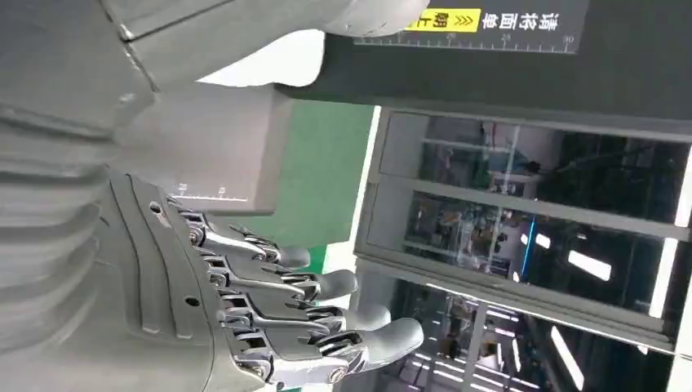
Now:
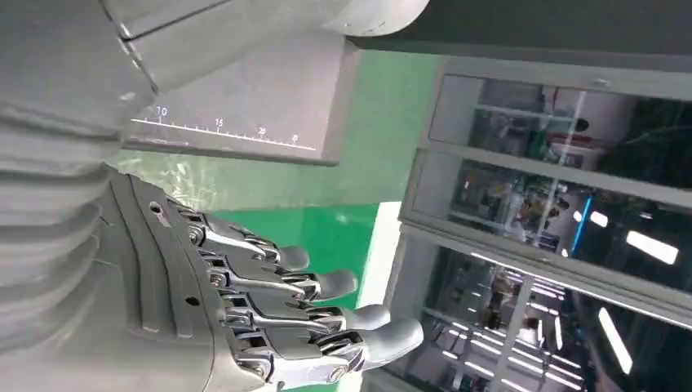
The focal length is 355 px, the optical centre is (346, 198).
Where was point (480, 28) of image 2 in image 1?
[400, 82]
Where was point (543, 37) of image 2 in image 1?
[457, 92]
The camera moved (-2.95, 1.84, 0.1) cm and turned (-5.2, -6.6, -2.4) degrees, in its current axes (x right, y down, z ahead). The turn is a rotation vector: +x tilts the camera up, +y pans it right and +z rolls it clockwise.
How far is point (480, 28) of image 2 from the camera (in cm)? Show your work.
Same point in image 1: (400, 82)
Lens distortion: small
With the camera's turn undone = (400, 82) rotated by (5.2, 6.6, 2.4) degrees = (451, 45)
Disparity in x = 451 - 480 = -29 px
Pixels from centre = 451 - 346 = 105 px
Depth = (focal length · move right - pixels from centre · move ahead) / disparity = (355 · (-2.95) - 105 · 0.1) / (-29) = (-1047.25 - 10.5) / (-29) = -1057.75 / (-29) = 36.5 cm
